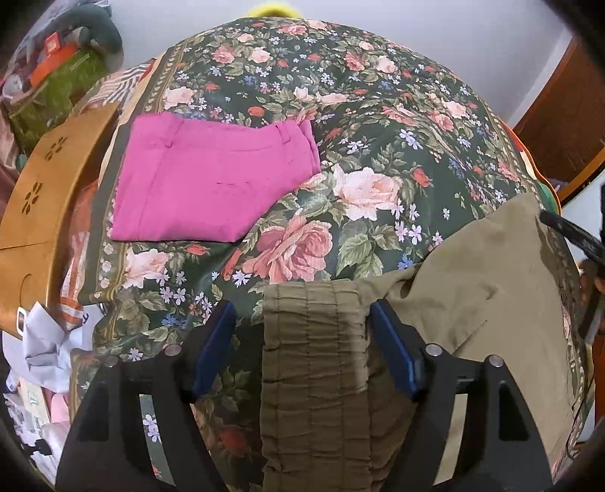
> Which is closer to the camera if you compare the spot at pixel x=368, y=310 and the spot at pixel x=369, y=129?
the spot at pixel x=368, y=310
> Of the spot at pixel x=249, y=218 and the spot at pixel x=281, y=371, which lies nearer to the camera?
the spot at pixel x=281, y=371
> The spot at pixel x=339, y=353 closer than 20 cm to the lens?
yes
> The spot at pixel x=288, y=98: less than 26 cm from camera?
no
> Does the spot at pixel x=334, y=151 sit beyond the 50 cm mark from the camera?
no
